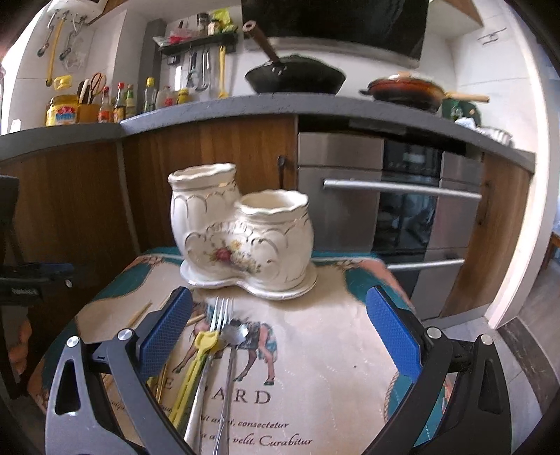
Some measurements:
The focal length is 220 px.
(1) Which is the more faraway one, the fork at (219,315) or the yellow utensil at (196,368)?
Solution: fork
(2) From this vantage point, how far off is the cloth at (333,350) (cm)? Number only.
Solution: 17.8
(3) Which is closer to where the photo was taken from, the holder at (242,231) or the surface at (181,146)?
Solution: holder at (242,231)
(4) Depth to the spoon at (235,336), please. In cm, please. Number only.
Solution: 20.0
(5) Is it more than 30 centimeters from the camera to the surface at (237,300)? Write 1 for yes and 0 for no.
Solution: 0
(6) What distance separates the surface at (274,201) from the spoon at (235,336) (cm)? Number only.
Solution: 16.5
(7) How far is the holder at (242,231) away from the fork at (219,315) (cm)? Number only.
Solution: 9.9
(8) Please compute the straight-line distance between the surface at (392,361) and the yellow utensil at (196,368). In cm, please. Number only.
Solution: 18.0
